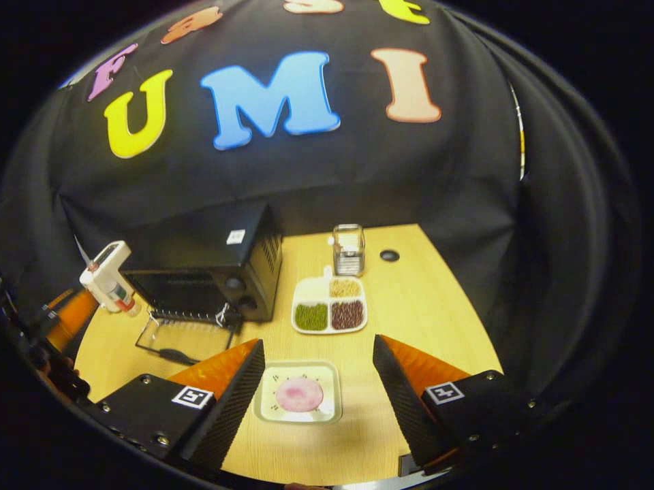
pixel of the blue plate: no blue plate in view
small square plate position in the image: 330,378
